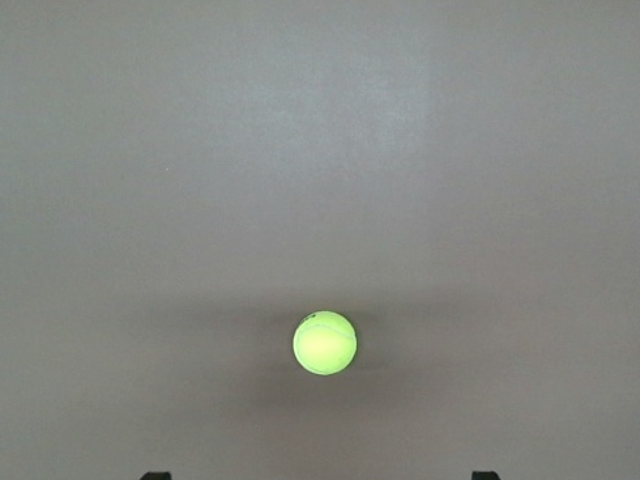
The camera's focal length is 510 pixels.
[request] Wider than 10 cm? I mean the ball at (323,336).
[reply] No.
